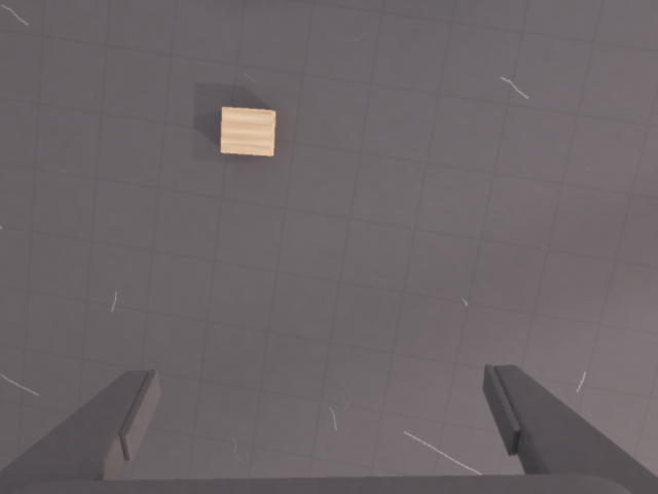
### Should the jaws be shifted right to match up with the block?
No.

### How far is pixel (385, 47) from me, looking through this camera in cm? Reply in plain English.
I'd estimate 37.2 centimetres.

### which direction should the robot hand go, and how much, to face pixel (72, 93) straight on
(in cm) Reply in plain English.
The move is 17.5 centimetres left and 2.5 centimetres up.

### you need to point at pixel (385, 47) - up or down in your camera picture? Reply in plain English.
Move up in the image.

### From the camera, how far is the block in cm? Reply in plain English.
It's about 37.2 centimetres away.

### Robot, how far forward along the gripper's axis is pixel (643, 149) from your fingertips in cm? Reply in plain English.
Pixel (643, 149): 25.0 centimetres.

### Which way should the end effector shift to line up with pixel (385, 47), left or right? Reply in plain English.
I'm going with right.

